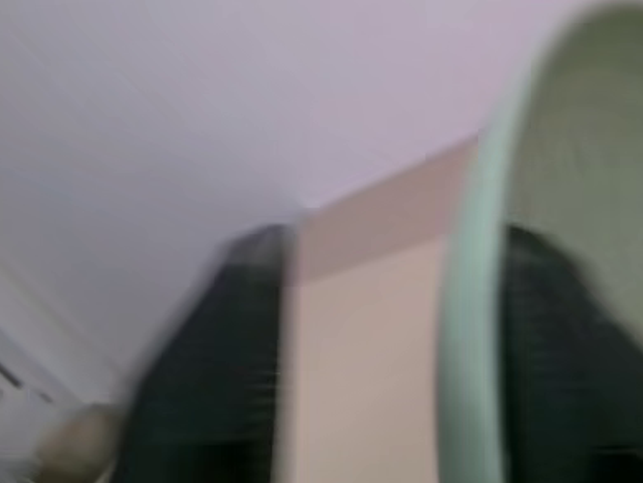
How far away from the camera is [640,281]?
5.80 inches

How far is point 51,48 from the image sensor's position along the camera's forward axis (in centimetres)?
86.6

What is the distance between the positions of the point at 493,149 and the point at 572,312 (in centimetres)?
2.8

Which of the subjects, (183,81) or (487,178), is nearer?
(487,178)

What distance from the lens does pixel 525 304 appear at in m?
0.07

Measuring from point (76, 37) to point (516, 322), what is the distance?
0.88m

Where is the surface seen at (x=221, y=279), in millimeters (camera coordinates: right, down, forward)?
(-12, 4, 76)

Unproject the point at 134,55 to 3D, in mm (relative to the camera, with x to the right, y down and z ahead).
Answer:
(-241, -241, 823)

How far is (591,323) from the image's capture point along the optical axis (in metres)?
0.07

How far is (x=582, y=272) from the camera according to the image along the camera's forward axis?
3.04 inches

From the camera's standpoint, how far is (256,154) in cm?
86.0

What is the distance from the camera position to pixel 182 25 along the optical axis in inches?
30.36

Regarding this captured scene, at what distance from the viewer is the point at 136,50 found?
81.6cm

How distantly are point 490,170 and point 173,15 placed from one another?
29.71 inches

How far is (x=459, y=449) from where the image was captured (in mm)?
71

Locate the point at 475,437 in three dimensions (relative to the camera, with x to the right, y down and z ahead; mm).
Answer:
(16, 21, 69)

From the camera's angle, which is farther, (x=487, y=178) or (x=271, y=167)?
(x=271, y=167)

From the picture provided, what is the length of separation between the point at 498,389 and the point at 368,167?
748 millimetres

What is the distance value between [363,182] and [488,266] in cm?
75.4

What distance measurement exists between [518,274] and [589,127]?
8.1 centimetres
